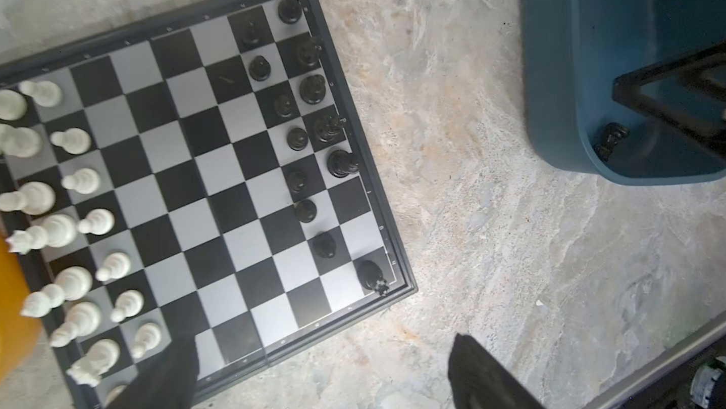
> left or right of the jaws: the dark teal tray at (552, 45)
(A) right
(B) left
A
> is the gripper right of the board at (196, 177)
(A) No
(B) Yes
B
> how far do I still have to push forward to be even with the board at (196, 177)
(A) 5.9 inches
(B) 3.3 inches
A
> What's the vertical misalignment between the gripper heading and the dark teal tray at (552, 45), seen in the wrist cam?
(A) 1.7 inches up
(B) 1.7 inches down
A
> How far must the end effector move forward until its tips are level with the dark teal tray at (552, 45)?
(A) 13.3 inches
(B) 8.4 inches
B
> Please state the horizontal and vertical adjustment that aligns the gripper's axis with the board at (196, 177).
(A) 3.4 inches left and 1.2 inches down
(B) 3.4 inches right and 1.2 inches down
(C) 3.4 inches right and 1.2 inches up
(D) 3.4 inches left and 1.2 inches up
A
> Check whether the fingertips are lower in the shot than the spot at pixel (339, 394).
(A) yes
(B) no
B
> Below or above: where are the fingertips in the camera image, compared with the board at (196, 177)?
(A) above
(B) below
B
